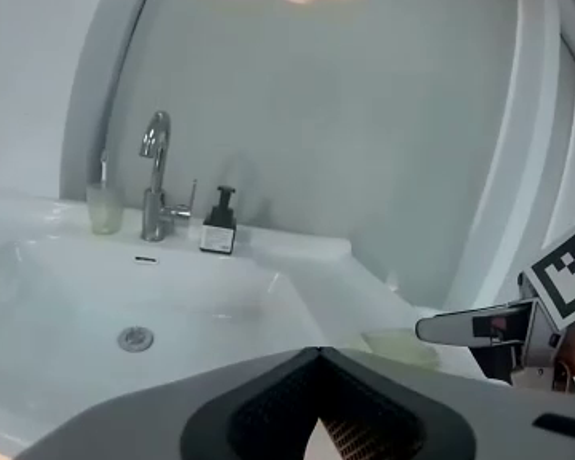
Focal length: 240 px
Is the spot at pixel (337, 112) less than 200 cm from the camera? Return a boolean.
true
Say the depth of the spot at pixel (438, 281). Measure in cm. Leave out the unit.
104.9
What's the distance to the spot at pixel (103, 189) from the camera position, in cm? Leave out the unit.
45.4
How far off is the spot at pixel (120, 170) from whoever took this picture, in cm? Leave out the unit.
62.9
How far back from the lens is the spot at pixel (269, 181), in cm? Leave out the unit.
73.5
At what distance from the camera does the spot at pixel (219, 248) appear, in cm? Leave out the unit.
51.4
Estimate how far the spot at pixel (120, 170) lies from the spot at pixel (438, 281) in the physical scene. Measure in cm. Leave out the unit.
137.4
